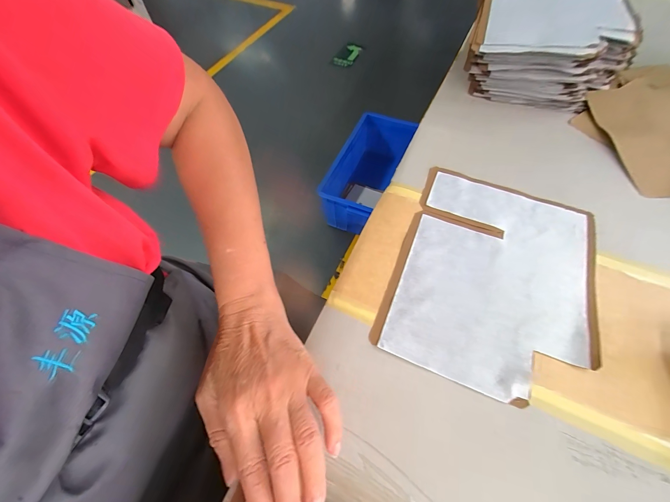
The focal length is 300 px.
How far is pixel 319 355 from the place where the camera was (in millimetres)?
274

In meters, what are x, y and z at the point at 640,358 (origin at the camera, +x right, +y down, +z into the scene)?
(0.274, 0.097, 0.267)

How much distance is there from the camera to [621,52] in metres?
0.40

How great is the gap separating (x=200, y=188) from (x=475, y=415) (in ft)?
1.03

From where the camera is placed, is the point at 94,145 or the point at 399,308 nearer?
the point at 94,145

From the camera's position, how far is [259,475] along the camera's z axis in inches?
7.77

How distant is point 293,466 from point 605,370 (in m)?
0.28

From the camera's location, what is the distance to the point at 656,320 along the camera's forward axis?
28.4 centimetres

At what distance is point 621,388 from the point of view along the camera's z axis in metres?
0.25

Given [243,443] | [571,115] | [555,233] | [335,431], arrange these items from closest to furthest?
[243,443] < [335,431] < [555,233] < [571,115]

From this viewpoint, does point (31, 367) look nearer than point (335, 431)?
Yes

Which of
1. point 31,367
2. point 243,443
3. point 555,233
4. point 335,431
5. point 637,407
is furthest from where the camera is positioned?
point 555,233

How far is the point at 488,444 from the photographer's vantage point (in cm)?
23.7

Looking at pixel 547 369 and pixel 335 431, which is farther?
pixel 547 369

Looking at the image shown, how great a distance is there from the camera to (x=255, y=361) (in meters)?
0.23

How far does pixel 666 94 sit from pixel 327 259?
1039 mm

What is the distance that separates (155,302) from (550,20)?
2.475 ft

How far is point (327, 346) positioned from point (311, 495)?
109 millimetres

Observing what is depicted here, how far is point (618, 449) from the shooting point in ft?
0.77

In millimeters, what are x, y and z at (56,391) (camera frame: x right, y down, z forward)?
(-153, 78, 163)

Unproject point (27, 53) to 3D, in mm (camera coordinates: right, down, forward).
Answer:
(-152, -98, 147)

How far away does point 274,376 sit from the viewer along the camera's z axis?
217 millimetres

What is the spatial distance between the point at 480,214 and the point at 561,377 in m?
0.18
